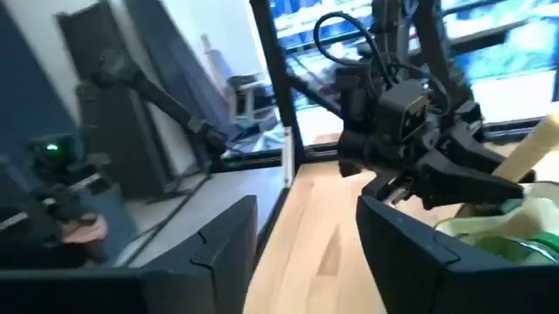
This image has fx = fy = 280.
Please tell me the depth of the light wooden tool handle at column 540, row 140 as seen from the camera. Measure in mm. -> approx. 194 mm
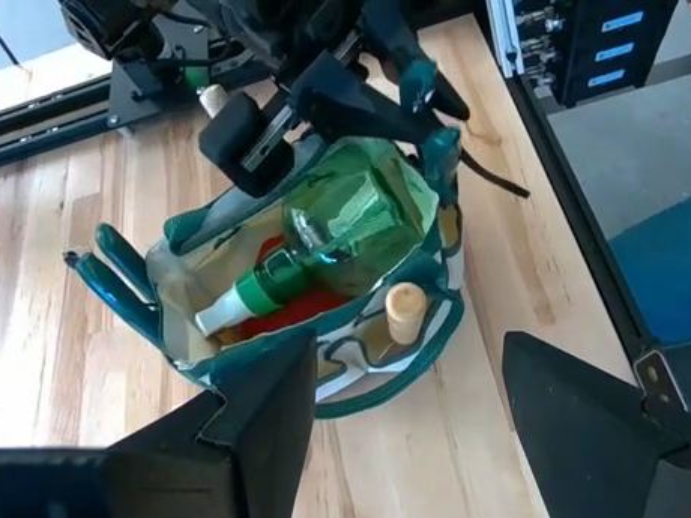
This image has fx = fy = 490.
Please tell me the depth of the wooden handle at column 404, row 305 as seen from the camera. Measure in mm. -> approx. 248 mm
